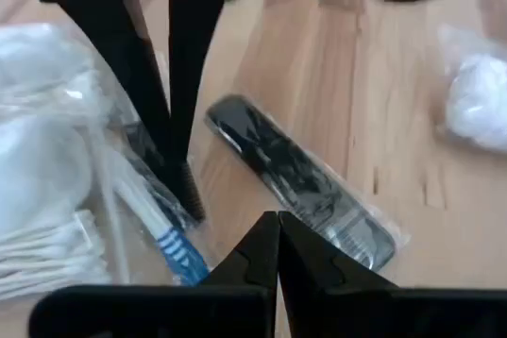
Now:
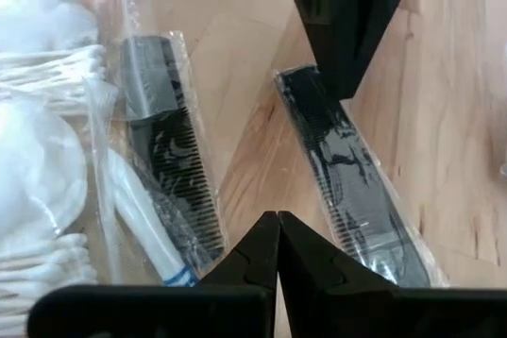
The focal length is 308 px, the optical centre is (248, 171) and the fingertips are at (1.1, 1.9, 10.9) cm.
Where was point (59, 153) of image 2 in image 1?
[70, 153]
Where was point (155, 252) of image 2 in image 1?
[148, 217]
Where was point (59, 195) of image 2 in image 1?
[71, 183]
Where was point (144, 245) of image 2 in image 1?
[139, 212]
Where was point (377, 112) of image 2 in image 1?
[332, 97]
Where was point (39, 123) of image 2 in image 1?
[52, 132]
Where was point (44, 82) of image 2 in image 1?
[55, 102]
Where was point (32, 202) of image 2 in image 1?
[50, 189]
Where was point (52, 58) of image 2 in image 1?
[59, 84]
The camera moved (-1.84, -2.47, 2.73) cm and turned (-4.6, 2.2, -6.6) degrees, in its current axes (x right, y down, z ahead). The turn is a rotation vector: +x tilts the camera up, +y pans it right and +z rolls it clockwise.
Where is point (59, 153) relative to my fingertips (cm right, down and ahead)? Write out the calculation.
Same point in image 1: (70, 153)
Lens distortion: small
Without the rotation = (70, 153) rotated by (4.6, -2.2, 6.6) degrees = (57, 106)
Disparity in y = 106 − 153 = -47 px
Pixels from centre = 106 − 171 = -65 px
Depth = (focal length × move down − pixels from centre × move ahead) / disparity = (308 × (-2.47) − (-65) × 2.73) / (-47) = (-760.76 − (-177.45)) / (-47) = -583.31 / (-47) = 12.4 cm
Right of the camera = (x − centre x) × depth / focal length = (59 − 248) × 12.4 / 308 = -7.6 cm
Down from the camera = (y − centre y) × depth / focal length = (153 − 171) × 12.4 / 308 = -0.7 cm
Offset = (right, down, depth) − fingertips = (-7.6, -0.7, 12.4) − (1.1, 1.9, 10.9) = (-8.7, -2.6, 1.5) cm
Is that point where the fingertips would close? no
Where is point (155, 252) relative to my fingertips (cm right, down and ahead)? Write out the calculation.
Same point in image 1: (148, 217)
Lens distortion: small
Without the rotation = (148, 217) rotated by (4.6, -2.2, 6.6) degrees = (132, 180)
Disparity in y = 180 − 252 = -72 px
Pixels from centre = 180 − 171 = 9 px
Depth = (focal length × move down − pixels from centre × move ahead) / disparity = (308 × (-2.47) − 9 × 2.73) / (-72) = (-760.76 − 24.57) / (-72) = -785.33 / (-72) = 10.9 cm
Right of the camera = (x − centre x) × depth / focal length = (155 − 248) × 10.9 / 308 = -3.3 cm
Down from the camera = (y − centre y) × depth / focal length = (252 − 171) × 10.9 / 308 = 2.9 cm
Offset = (right, down, depth) − fingertips = (-3.3, 2.9, 10.9) − (1.1, 1.9, 10.9) = (-4.4, 1.0, 0.0) cm
Is that point where the fingertips would close? maybe
